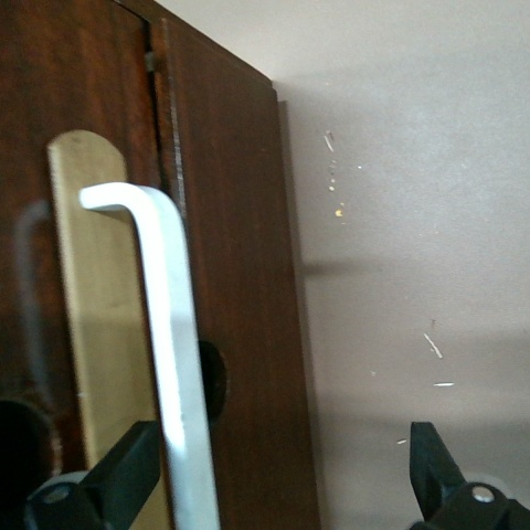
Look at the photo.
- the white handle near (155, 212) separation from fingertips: 9.4 centimetres.
